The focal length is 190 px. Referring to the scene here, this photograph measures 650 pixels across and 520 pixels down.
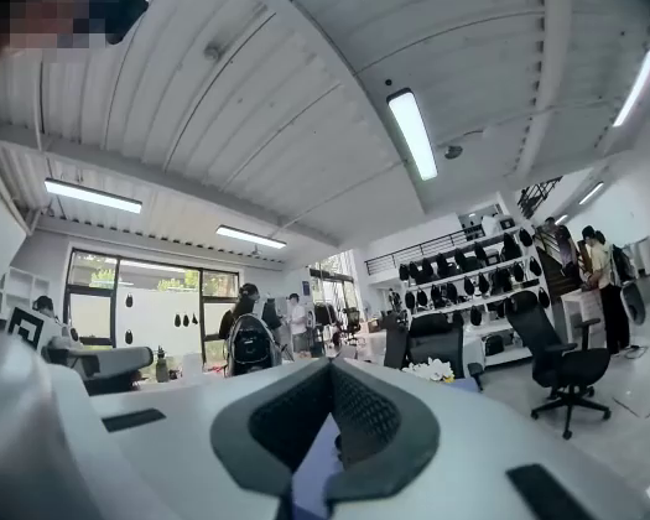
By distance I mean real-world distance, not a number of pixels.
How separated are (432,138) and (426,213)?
1696 mm

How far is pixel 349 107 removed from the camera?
56.33 inches

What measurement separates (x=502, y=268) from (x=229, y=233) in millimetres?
3873

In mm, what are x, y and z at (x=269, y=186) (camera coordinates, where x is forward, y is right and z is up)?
(2317, -726, 960)

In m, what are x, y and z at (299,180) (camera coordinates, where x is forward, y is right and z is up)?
(2.295, -0.336, 1.022)

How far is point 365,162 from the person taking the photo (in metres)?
2.134

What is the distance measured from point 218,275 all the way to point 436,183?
4.838 meters

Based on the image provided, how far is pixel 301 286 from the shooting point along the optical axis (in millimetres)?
5659

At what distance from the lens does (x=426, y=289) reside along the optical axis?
262.2 cm

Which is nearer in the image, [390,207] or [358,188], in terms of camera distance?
[358,188]

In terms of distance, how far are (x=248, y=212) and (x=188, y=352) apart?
318.9 centimetres

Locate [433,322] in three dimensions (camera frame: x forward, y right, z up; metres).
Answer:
(1.350, 0.896, -0.511)

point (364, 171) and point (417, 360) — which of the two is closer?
point (417, 360)

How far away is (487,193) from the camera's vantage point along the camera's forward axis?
2.567m

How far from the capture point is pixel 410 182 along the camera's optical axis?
2.245 metres

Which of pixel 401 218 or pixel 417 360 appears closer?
pixel 417 360

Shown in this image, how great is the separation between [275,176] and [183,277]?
3.146 meters

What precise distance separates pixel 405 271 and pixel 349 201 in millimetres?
1410

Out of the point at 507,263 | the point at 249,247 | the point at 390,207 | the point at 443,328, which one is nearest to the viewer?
the point at 443,328

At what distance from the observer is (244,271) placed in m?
4.425

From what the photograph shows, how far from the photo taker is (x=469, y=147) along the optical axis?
185.4 cm

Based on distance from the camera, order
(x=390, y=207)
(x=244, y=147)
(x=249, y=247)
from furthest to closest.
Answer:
1. (x=249, y=247)
2. (x=390, y=207)
3. (x=244, y=147)

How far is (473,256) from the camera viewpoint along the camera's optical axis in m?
2.306
